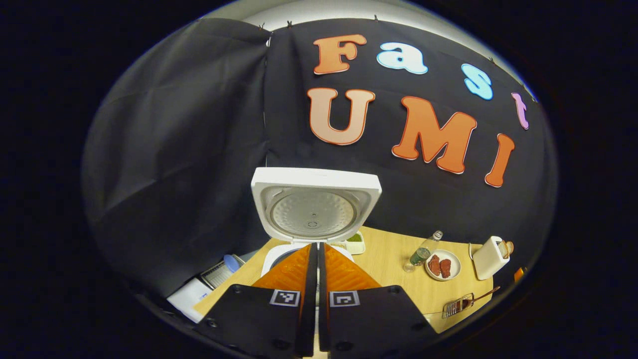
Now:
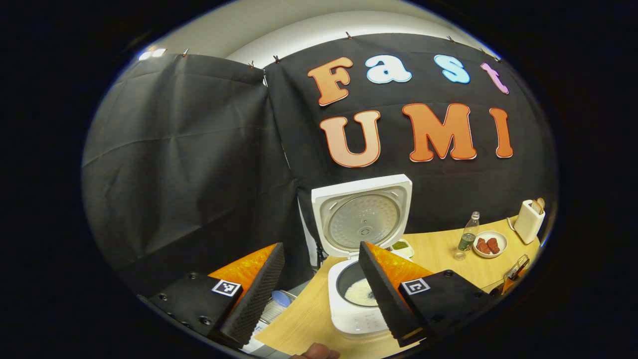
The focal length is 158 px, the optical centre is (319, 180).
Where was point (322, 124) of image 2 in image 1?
[310, 92]
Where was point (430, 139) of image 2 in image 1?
[420, 139]
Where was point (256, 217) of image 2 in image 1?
[216, 178]
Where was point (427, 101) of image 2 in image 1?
[433, 101]
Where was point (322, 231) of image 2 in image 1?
[263, 213]
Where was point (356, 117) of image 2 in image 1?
[348, 93]
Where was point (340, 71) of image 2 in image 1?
[349, 45]
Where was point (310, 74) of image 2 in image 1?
[316, 42]
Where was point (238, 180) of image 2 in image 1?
[204, 138]
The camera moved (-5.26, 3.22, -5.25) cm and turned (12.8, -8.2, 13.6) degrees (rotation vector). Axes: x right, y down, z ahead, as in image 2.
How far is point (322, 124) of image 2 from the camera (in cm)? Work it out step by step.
Match in image 1: (310, 92)
Lens distortion: too large to triangulate
Depth ≈ 83.9 cm
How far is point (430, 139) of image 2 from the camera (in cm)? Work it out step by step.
Match in image 1: (420, 139)
Lens distortion: too large to triangulate
Depth ≈ 57.1 cm
